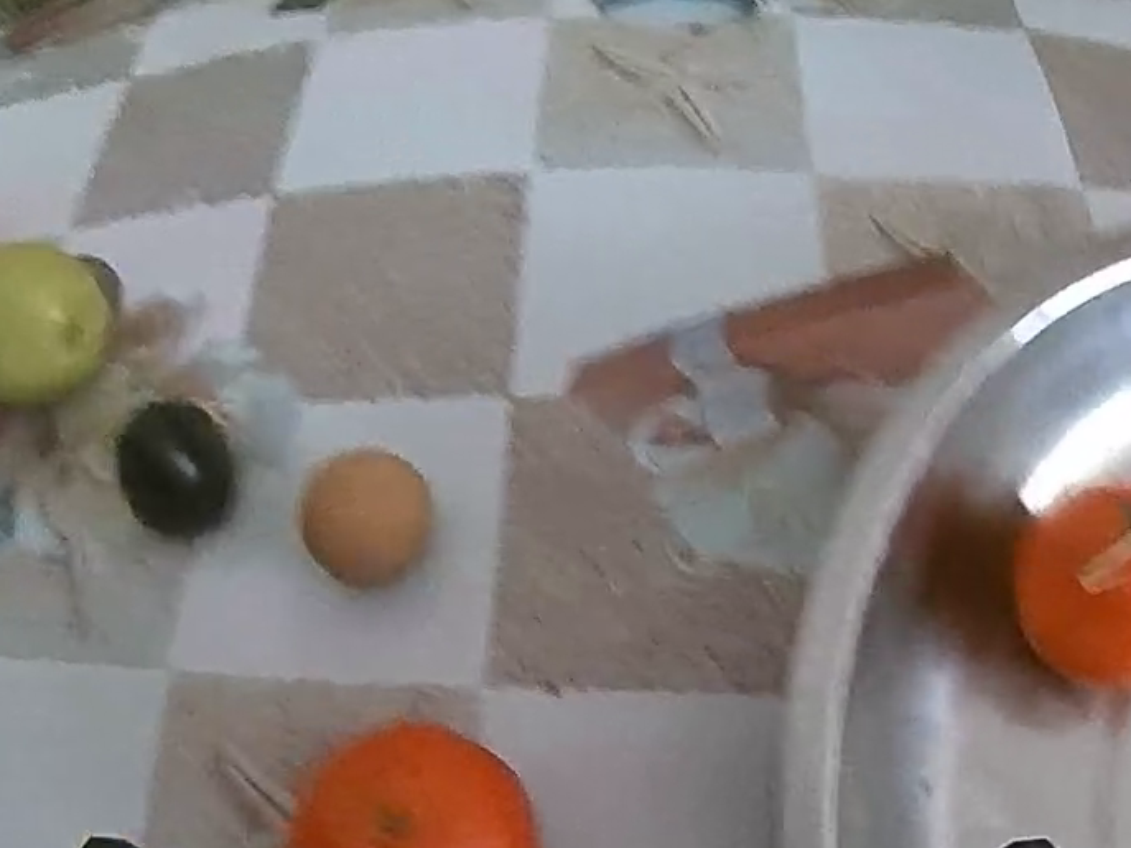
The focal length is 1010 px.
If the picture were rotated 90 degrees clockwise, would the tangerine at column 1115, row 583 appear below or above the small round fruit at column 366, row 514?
Below.
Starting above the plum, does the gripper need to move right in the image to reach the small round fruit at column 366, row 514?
Yes.
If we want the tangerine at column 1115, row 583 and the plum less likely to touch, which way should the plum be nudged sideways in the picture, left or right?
Left.
